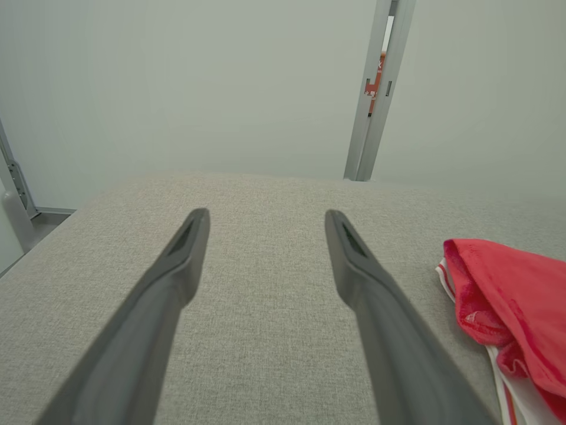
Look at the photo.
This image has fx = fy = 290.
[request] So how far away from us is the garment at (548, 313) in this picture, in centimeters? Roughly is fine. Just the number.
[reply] 22
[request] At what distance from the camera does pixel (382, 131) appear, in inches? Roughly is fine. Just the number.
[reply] 30
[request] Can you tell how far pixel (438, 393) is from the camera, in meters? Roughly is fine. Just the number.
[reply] 0.06
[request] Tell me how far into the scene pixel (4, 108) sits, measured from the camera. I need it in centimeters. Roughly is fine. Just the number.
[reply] 69
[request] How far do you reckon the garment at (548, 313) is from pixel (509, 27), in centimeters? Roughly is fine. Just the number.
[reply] 71
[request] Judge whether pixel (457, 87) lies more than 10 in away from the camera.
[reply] yes
